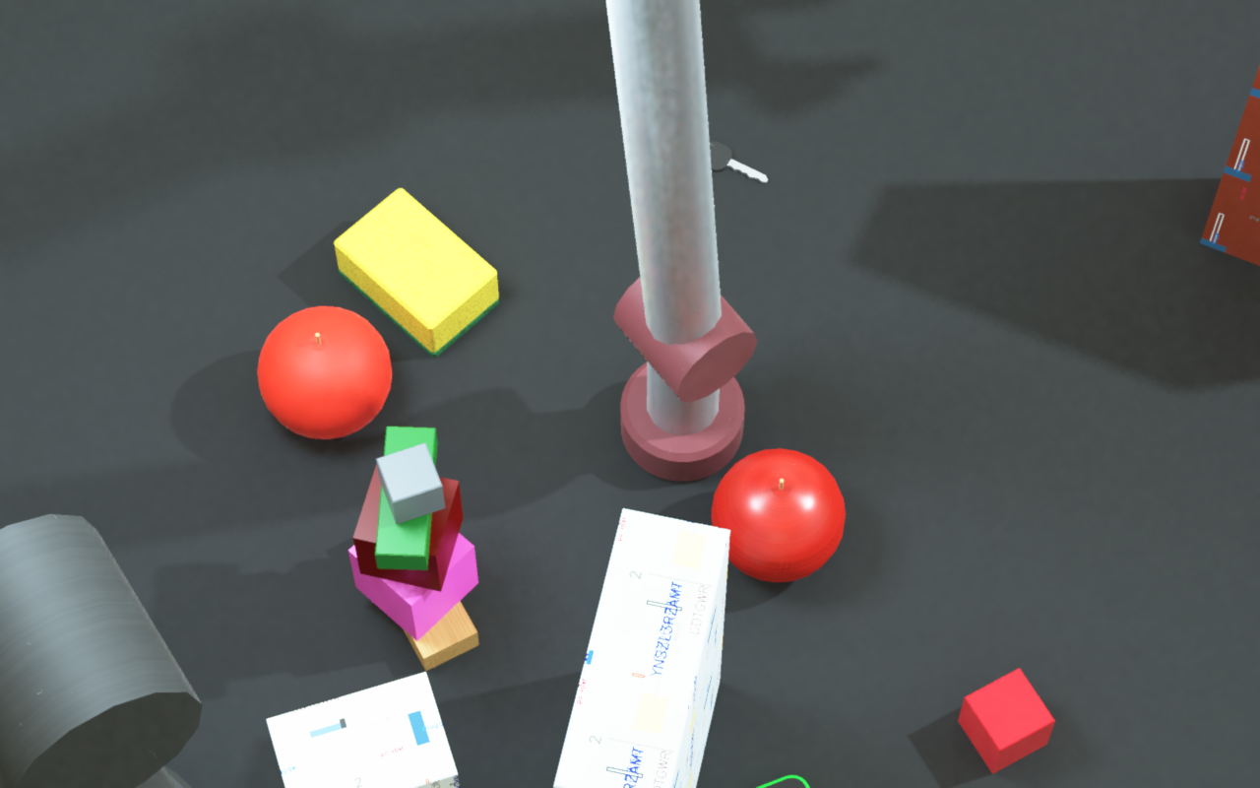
the block at (410,483) camera range:
1.61 m
camera-to-cube at (1006,720) distance:
1.69 m
d(the cube at (1006,720), the key at (725,161)):
0.44 m
the spot at (785,659) distance from lens:
1.75 m
